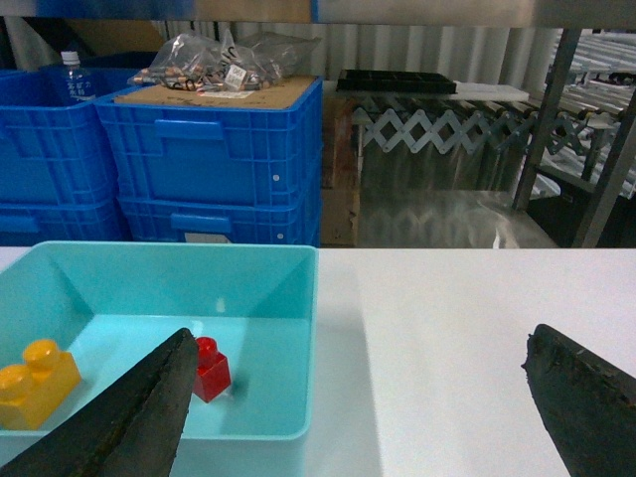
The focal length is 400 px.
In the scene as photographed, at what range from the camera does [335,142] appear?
103.6 cm

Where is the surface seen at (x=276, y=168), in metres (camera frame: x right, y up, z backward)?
(-0.074, 0.127, -0.636)

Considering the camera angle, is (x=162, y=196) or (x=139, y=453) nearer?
(x=139, y=453)

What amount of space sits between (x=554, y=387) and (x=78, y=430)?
3.72 inches

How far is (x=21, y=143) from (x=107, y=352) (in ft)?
1.282

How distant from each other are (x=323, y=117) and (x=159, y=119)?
1.601 ft

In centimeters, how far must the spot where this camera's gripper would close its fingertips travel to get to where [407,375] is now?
35.3

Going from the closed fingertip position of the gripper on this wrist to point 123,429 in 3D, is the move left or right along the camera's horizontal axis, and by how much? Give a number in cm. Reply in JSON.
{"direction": "left", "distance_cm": 4.3}

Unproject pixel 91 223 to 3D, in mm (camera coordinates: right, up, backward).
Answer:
(-391, 43, -675)

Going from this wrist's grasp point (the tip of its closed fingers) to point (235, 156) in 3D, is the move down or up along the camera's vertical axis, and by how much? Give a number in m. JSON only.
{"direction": "up", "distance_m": 0.168}

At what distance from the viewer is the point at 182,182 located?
66.4 centimetres

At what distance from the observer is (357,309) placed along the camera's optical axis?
51.4 cm

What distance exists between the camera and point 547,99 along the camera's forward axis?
4.009 feet

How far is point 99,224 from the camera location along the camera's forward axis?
0.678 meters

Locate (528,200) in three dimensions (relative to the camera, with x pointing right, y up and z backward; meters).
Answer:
(0.716, 0.170, -1.392)

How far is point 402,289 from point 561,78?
101.5cm

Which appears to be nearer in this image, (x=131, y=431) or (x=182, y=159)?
(x=131, y=431)

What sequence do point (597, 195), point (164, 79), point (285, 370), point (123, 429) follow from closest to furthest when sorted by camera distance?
point (123, 429) → point (285, 370) → point (164, 79) → point (597, 195)

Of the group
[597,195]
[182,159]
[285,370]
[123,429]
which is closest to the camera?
[123,429]

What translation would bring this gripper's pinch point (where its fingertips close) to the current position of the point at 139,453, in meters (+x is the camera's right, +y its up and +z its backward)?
(-0.043, -0.015, 0.028)

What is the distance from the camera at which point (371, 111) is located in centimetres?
151.8

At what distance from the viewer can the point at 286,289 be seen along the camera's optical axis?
470 mm

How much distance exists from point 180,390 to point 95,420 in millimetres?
22

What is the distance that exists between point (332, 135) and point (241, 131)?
45.0 cm

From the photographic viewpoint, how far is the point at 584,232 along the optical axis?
1.041 m

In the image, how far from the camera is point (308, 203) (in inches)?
32.00

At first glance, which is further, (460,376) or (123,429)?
(460,376)
